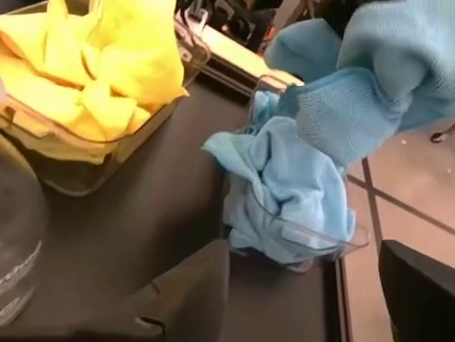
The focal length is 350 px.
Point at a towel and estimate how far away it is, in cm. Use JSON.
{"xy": [289, 218], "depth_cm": 37.7}
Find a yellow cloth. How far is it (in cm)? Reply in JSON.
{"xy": [90, 68], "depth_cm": 32.0}
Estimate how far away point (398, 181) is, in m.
2.56
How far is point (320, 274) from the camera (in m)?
0.50
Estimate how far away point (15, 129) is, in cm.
29.9
